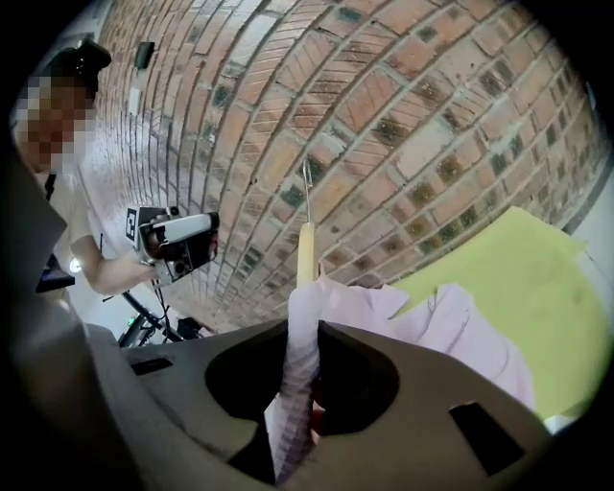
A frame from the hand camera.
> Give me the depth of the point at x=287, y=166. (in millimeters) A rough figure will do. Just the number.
266
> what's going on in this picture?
a gripper has pale pinkish cloth and a thin metal-tipped tool with a yellowish handle in front of it, facing a brick wall, while a person on the left holds a device and a yellow-green sheet lies on the right.
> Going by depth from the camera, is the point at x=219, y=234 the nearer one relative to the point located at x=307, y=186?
No.
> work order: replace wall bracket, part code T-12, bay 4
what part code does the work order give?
the part code is T-12.
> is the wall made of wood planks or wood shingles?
brick
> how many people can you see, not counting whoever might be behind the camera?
there's one person in view.
